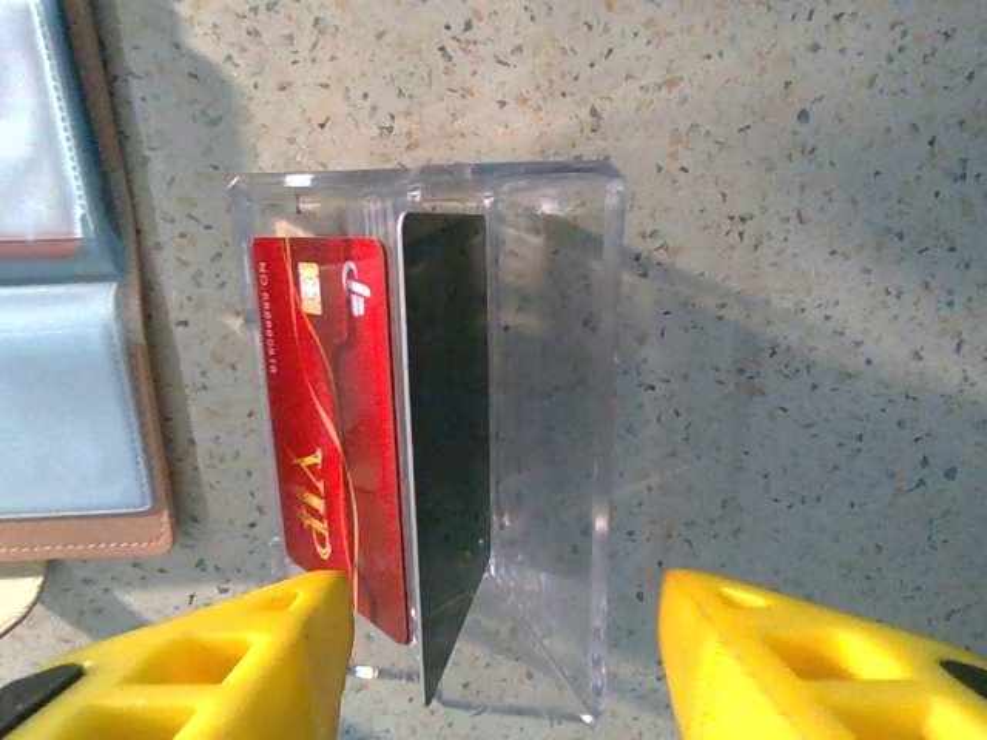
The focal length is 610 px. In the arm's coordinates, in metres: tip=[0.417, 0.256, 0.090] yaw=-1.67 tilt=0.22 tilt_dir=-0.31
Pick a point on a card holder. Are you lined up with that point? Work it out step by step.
Card holder: at (80, 432)
Where the gripper would land: (489, 436)
Offset right in the picture ≈ -0.106 m
Offset up in the picture ≈ 0.006 m
Picture right, in the arm's axes = (cos(yaw), sin(yaw)) = (cos(-1.67), sin(-1.67)) = (-0.099, -0.995)
Picture up, in the arm's axes = (-sin(yaw), cos(yaw)) = (0.995, -0.099)
Move = offset right × picture right + offset up × picture up = -0.106 × (-0.099, -0.995) + 0.006 × (0.995, -0.099) = (0.016, 0.105) m
Goal = tip + move = (0.417, 0.256) + (0.016, 0.105) = (0.433, 0.361) m
Length of the move = √(0.016² + 0.105²) = 0.106 m
Lined up (within 0.02 m)? 0.106 ≥ 0.02, so no
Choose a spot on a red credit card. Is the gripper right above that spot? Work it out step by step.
Red credit card: at (320, 285)
Where the gripper would land: (489, 436)
Offset right in the picture ≈ -0.035 m
Offset up in the picture ≈ 0.045 m
Picture right, in the arm's axes = (cos(yaw), sin(yaw)) = (cos(-1.67), sin(-1.67)) = (-0.099, -0.995)
Picture up, in the arm's axes = (-sin(yaw), cos(yaw)) = (0.995, -0.099)
Move = offset right × picture right + offset up × picture up = -0.035 × (-0.099, -0.995) + 0.045 × (0.995, -0.099) = (0.048, 0.030) m
Goal = tip + move = (0.417, 0.256) + (0.048, 0.030) = (0.465, 0.286) m
Length of the move = √(0.048² + 0.030²) = 0.057 m
Lined up (within 0.02 m)? 0.057 ≥ 0.02, so no
